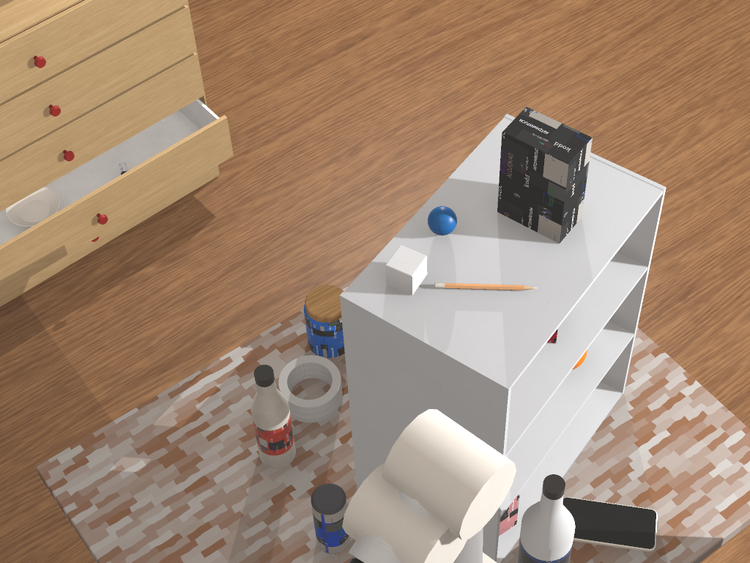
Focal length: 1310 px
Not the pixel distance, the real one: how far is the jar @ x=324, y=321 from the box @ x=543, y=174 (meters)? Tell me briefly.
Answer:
Looks like 0.63 metres.
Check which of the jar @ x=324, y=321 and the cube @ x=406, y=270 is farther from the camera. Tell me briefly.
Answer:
The jar lies farther out.
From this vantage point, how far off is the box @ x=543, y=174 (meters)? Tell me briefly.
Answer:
Somewhere near 1.68 metres.
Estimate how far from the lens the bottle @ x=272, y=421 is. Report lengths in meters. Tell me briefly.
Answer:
Roughly 2.03 metres.
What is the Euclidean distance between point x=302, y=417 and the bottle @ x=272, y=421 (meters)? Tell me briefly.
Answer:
approx 0.16 metres
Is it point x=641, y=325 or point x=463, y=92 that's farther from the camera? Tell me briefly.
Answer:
The more distant is point x=463, y=92.
